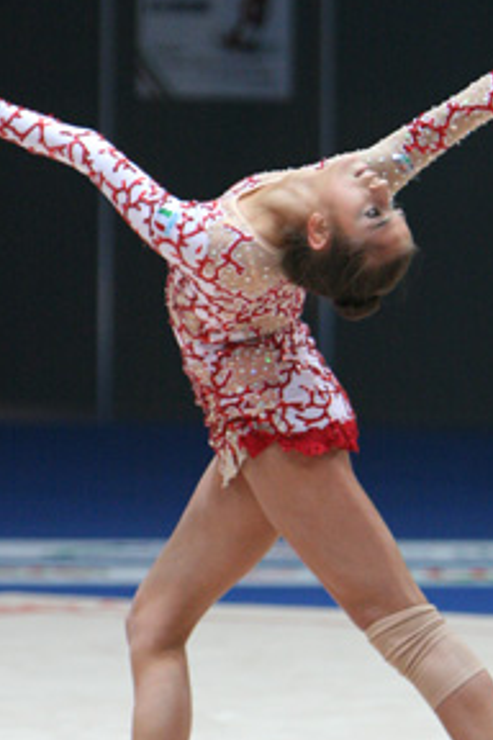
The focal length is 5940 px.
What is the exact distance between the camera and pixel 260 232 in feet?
31.2

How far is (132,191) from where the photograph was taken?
9.67 m

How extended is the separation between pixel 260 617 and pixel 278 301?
8.09m

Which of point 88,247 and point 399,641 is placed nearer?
point 399,641

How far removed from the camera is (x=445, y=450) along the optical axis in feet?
102

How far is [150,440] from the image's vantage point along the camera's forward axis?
1264 inches

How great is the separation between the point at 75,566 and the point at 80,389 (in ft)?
45.7

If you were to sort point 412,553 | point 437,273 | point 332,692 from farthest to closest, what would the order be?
point 437,273
point 412,553
point 332,692

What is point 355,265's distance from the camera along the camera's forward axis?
372 inches

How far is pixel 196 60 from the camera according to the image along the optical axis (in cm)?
3361

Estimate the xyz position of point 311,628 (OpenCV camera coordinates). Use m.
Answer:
(0.19, 0.75, 17.25)

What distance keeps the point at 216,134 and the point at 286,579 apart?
13.4 m

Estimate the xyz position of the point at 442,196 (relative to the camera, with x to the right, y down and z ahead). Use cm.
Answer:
(109, -96, 3283)

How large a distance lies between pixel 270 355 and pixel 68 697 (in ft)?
15.9

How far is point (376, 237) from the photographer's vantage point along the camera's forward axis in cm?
948

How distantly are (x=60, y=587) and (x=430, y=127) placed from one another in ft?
31.7

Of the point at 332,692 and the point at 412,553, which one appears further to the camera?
the point at 412,553

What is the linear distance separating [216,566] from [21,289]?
79.9ft

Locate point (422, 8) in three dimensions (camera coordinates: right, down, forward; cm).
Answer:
(97, -199, 3284)

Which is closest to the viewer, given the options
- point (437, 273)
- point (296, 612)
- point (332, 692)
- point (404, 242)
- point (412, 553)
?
point (404, 242)

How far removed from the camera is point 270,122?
33.4 metres

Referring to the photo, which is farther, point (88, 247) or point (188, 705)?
point (88, 247)

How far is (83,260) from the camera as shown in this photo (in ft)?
112
